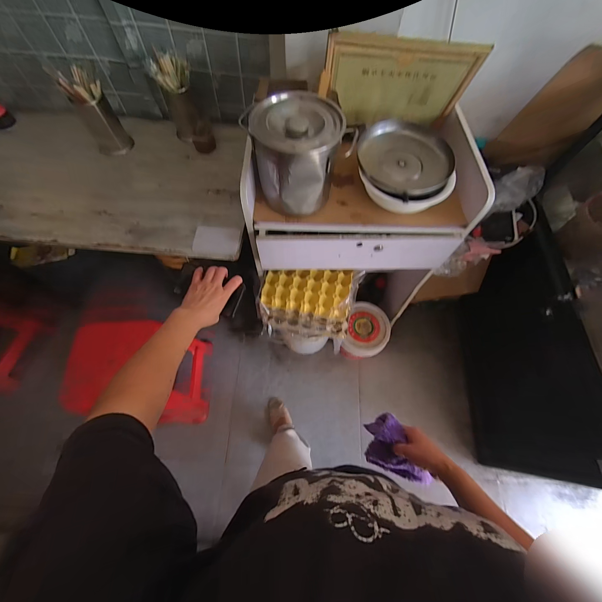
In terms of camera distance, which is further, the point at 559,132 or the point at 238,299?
the point at 559,132

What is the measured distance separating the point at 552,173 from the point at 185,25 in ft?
4.342

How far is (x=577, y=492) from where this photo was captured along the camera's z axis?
3.888ft

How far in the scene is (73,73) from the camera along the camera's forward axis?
79.4 cm

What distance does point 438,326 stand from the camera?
57.04 inches

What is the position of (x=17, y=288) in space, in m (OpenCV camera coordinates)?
(-1.388, -0.061, 1.313)

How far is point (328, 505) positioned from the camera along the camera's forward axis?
21.3cm

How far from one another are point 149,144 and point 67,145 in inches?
11.86

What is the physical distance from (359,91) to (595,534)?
200.5 cm

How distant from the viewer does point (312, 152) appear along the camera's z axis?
1.961 feet

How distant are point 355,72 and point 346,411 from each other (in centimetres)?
124.4

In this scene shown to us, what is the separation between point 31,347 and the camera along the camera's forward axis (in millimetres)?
1332

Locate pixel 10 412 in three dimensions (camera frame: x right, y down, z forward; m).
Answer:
(-1.377, 0.528, 1.271)

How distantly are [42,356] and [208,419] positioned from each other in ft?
3.012

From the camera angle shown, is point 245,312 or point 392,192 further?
point 245,312

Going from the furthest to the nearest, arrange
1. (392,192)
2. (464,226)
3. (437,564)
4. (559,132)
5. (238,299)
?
(559,132), (464,226), (392,192), (238,299), (437,564)

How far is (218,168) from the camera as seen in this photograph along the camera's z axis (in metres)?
0.911

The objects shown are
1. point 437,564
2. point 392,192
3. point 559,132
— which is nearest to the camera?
point 437,564

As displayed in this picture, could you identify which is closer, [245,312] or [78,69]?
[78,69]

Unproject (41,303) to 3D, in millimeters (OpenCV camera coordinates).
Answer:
(-1371, 15, 1416)

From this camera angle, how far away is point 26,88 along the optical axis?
97.5 centimetres

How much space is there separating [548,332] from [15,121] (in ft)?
6.824

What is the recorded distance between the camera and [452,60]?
0.649 meters
